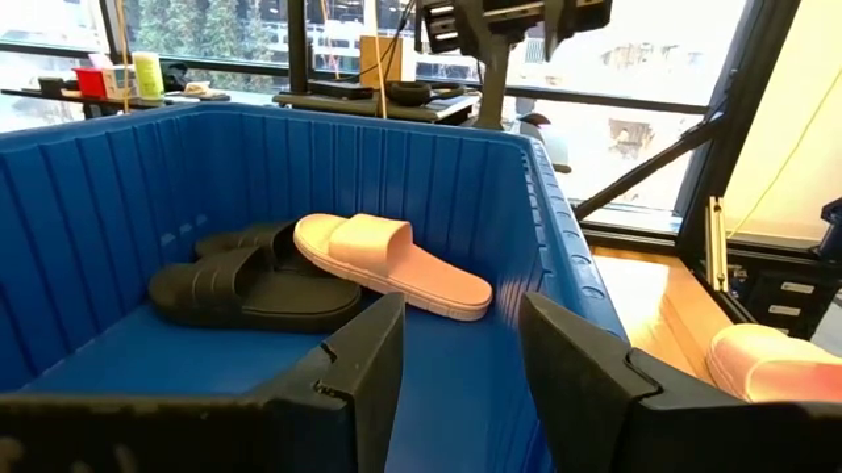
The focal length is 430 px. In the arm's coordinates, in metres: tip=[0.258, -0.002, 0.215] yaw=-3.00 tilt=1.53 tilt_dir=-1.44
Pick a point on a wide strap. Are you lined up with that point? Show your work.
Wide strap: at (372, 238)
Spot straight below the gripper: below the picture
Offset right in the picture ≈ -0.058 m
Offset up in the picture ≈ 0.364 m
Picture right, in the arm's axes = (cos(yaw), sin(yaw)) = (cos(-3.00), sin(-3.00)) = (-0.990, -0.141)
Picture up, in the arm's axes = (-sin(yaw), cos(yaw)) = (0.141, -0.990)
Move = offset right · picture right + offset up · picture up = -0.058 · (-0.990, -0.141) + 0.364 · (0.141, -0.990) = (0.109, -0.352) m
New position = tip + move = (0.258, -0.002) + (0.109, -0.352) = (0.367, -0.354) m
Length of the move = √(0.109² + (-0.352)²) = 0.368 m
Lined up (within 0.02 m)? 0.368 ≥ 0.02, so no
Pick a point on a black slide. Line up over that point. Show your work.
Black slide: at (226, 291)
Spot straight below the gripper: below the picture
Offset right in the picture ≈ -0.199 m
Offset up in the picture ≈ 0.294 m
Picture right, in the arm's axes = (cos(yaw), sin(yaw)) = (cos(-3.00), sin(-3.00)) = (-0.990, -0.141)
Picture up, in the arm's axes = (-sin(yaw), cos(yaw)) = (0.141, -0.990)
Move = offset right · picture right + offset up · picture up = -0.199 · (-0.990, -0.141) + 0.294 · (0.141, -0.990) = (0.238, -0.263) m
New position = tip + move = (0.258, -0.002) + (0.238, -0.263) = (0.496, -0.265) m
Length of the move = √(0.238² + (-0.263)²) = 0.355 m
Lined up to begin with (within 0.02 m)? 0.355 ≥ 0.02, so no
